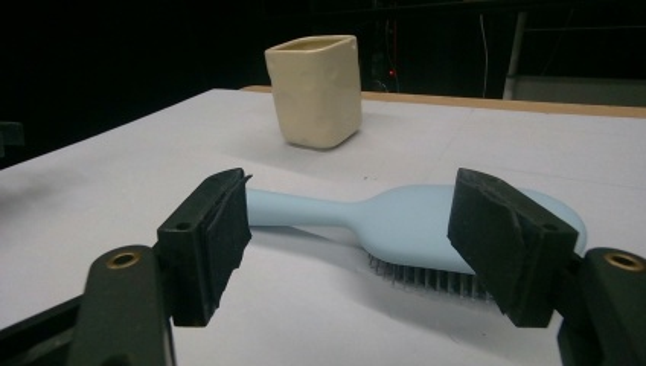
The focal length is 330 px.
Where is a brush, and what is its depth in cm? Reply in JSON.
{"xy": [396, 221], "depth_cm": 18.9}
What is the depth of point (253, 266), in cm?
22.8
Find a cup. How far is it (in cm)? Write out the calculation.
Pixel: (316, 90)
Endpoints: (273, 96), (360, 89)
Size in the image = √((360 − 273)² + (96 − 89)²) = 87 px
Real size ≈ 9.5 cm
Distance = focal length × real size ÷ size in the image = 330 × 9.5 ÷ 87 = 36.0 cm
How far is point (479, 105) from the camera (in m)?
0.474
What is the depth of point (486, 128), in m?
0.364
